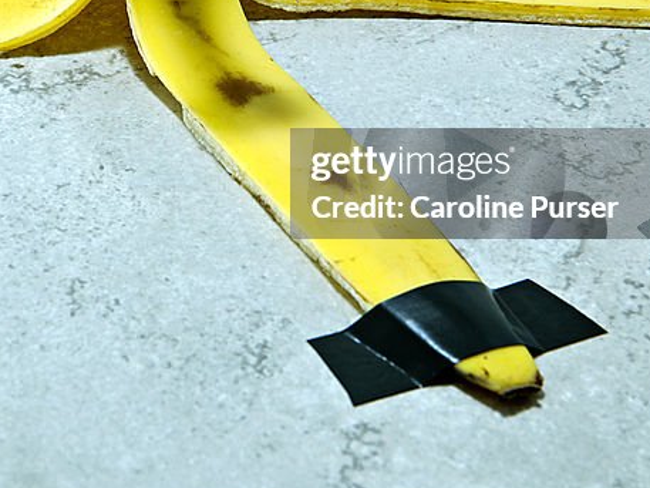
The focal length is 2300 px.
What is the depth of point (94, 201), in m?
0.43
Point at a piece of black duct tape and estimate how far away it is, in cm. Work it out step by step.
Pixel: (444, 335)
Endpoints: (322, 359), (575, 309)
Size in pixels = sqrt((575 - 322)**2 + (359 - 309)**2) = 258 px
Actual size ~ 4.4 cm
Distance from the camera = focal length * actual size / size in pixels = 2300 * 4.4 / 258 = 39.2 cm
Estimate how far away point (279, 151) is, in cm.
43.0
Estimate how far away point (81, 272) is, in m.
0.41
